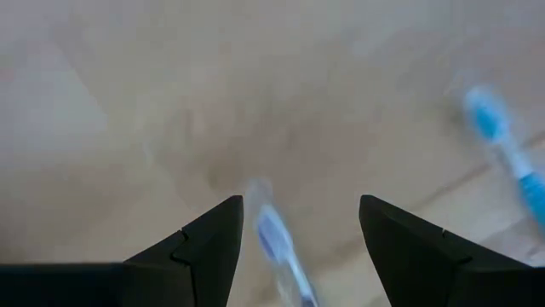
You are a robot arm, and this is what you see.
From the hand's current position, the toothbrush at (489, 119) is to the right.
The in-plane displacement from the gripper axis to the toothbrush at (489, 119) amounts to 115 mm right and 21 mm up.
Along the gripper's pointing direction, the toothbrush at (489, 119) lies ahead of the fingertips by 61 mm.
